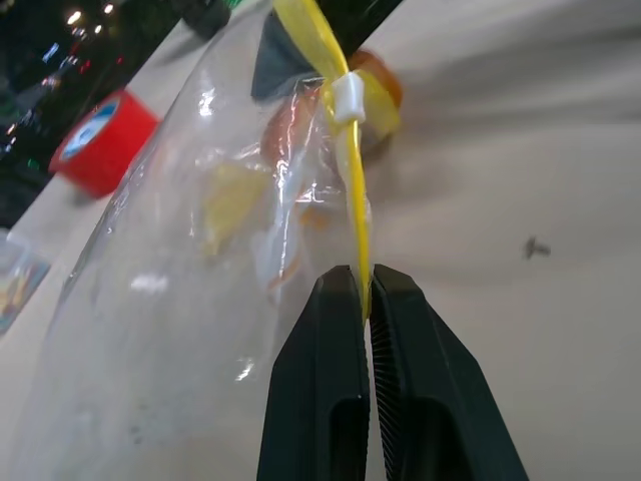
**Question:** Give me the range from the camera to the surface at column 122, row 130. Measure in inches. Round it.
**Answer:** approximately 14 inches

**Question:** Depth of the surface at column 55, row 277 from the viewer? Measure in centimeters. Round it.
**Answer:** approximately 33 centimeters

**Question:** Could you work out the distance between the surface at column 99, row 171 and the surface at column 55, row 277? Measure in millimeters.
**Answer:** approximately 101 millimeters

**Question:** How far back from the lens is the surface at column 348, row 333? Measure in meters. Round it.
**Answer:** approximately 0.07 meters

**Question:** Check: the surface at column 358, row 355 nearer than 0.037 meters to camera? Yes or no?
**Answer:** no

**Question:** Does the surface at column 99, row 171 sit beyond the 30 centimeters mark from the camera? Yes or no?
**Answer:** yes

